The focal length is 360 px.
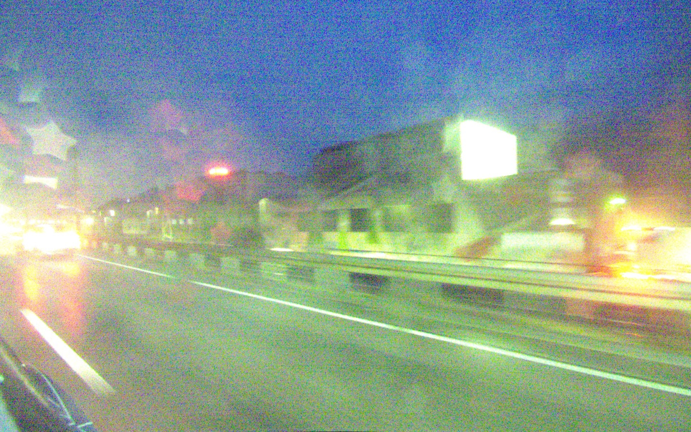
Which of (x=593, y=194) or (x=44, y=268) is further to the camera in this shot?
(x=593, y=194)

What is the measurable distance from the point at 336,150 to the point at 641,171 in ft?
95.2

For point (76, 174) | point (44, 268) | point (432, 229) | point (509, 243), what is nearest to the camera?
point (44, 268)

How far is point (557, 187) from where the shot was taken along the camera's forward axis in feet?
86.1

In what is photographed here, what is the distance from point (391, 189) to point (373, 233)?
5077 mm

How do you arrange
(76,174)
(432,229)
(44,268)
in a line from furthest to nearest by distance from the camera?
1. (76,174)
2. (432,229)
3. (44,268)

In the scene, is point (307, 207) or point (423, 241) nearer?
point (423, 241)

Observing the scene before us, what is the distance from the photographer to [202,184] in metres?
74.1

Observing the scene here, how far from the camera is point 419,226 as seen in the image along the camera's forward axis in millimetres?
33879

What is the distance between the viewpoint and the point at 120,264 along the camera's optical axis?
1288cm

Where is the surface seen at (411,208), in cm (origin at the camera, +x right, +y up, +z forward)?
(682, 59, 3455)

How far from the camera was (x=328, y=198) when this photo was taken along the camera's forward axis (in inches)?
1707

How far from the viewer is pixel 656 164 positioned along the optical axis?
67.3 feet

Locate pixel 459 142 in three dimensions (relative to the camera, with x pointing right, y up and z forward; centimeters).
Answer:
(1020, 606, 3071)

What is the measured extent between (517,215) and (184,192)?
6971 cm

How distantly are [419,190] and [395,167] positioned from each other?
3659 millimetres

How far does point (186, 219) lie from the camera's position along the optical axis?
7815cm

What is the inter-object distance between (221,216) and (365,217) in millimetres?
35788

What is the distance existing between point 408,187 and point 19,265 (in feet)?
94.0

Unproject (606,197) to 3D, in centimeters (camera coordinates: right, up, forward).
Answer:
(2795, 178, 3761)

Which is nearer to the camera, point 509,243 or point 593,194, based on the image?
point 509,243

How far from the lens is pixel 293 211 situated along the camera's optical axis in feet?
160

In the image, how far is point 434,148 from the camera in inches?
1280
